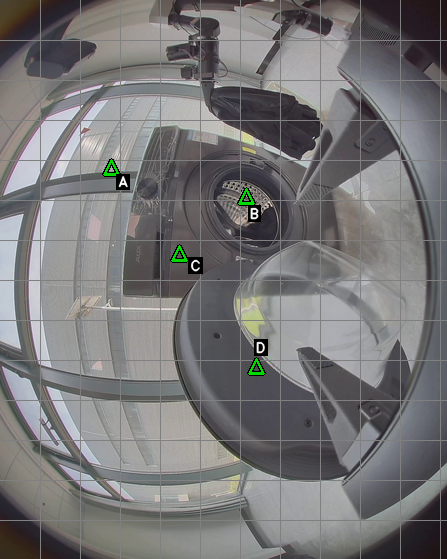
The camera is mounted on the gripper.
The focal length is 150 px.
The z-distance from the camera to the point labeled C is 38.7cm.
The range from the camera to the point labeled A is 82.4cm.
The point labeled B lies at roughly 53.0cm from the camera.
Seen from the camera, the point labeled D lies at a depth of 14.4cm.
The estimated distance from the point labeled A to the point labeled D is 147.3cm.
